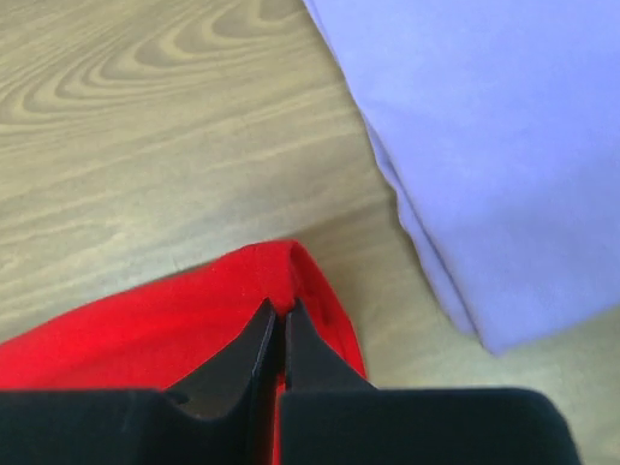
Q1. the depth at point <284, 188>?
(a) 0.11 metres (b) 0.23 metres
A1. b

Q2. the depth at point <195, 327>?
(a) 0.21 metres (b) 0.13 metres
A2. a

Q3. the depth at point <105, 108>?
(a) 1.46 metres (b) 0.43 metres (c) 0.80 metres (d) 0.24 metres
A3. d

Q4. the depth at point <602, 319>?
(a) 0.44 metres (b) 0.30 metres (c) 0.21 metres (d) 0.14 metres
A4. c

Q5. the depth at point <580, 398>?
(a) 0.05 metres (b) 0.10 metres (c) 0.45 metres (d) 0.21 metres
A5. d

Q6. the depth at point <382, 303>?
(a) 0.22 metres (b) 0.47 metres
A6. a

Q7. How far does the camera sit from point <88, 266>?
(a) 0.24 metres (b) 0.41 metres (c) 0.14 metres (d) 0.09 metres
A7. a

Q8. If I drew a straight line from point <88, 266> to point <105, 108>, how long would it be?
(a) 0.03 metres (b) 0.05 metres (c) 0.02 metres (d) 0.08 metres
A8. d

